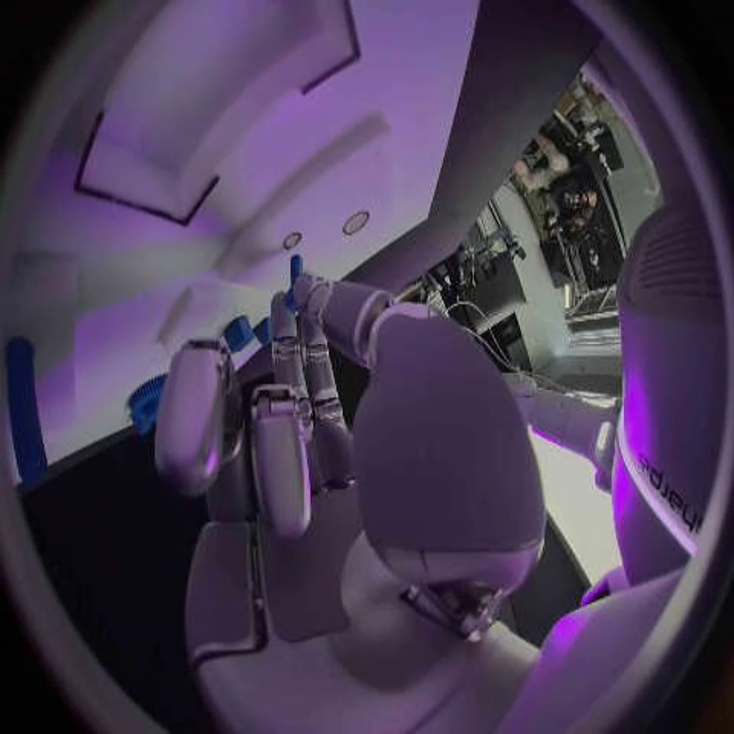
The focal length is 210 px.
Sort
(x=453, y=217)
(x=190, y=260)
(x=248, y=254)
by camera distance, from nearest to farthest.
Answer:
(x=190, y=260) → (x=248, y=254) → (x=453, y=217)

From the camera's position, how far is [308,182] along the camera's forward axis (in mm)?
82

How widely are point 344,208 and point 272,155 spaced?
0.202ft

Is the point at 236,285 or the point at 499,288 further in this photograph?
the point at 499,288

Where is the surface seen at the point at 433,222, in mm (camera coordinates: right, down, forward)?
(99, -159, 249)

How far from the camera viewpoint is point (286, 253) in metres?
0.121

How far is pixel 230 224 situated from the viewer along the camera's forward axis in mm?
78

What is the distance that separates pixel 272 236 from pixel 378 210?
8.7 centimetres

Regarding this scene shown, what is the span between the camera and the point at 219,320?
136 mm

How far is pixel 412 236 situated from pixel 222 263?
23.7 cm

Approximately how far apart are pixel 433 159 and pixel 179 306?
190mm

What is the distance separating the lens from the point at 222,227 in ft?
0.248

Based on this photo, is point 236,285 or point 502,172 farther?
point 502,172

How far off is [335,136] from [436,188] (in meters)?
0.144

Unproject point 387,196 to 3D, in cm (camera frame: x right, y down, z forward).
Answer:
(1.9, -10.1, 13.3)

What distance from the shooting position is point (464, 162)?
5.56 inches

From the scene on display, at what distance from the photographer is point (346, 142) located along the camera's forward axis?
7.4 centimetres

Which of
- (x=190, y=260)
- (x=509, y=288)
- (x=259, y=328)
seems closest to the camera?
(x=190, y=260)

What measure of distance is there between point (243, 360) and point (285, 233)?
22.7 centimetres

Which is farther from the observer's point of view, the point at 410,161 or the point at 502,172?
the point at 502,172

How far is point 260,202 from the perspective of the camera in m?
0.079

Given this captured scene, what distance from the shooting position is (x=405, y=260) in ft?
1.155

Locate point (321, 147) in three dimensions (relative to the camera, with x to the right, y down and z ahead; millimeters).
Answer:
(-18, -77, 70)
